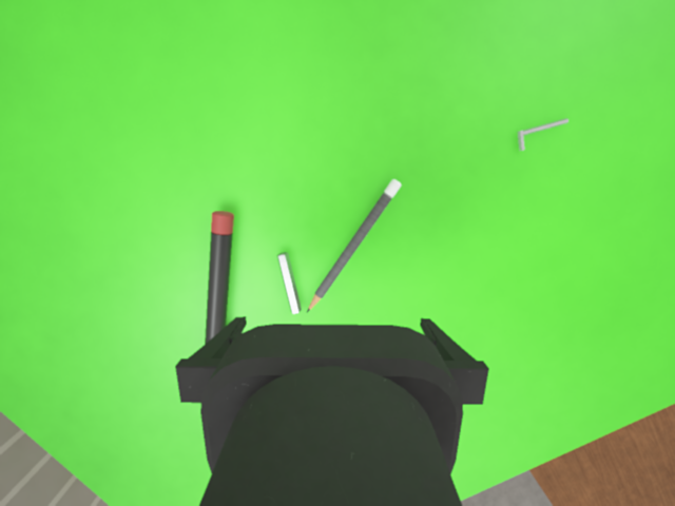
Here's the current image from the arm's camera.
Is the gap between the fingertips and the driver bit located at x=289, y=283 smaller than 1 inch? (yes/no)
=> no
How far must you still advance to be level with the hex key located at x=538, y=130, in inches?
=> 2.2 inches
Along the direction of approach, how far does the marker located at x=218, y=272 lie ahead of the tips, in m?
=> 0.041 meters
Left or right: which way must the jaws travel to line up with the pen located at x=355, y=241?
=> right
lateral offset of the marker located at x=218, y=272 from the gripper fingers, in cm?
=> left 7.9 centimeters
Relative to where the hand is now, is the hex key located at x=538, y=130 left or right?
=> right
